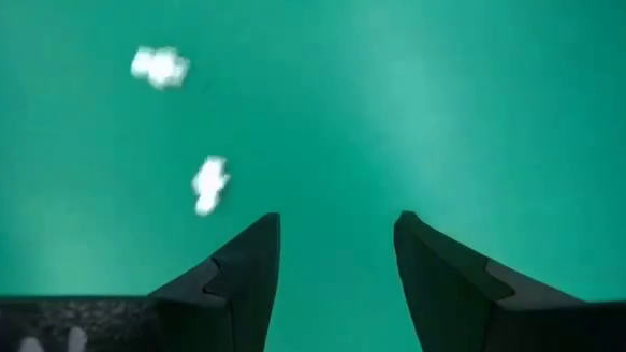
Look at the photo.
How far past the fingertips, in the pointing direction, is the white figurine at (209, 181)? 13cm
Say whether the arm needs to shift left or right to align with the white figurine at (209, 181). left
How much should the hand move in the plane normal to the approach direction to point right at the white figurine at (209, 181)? 8cm left and 4cm down
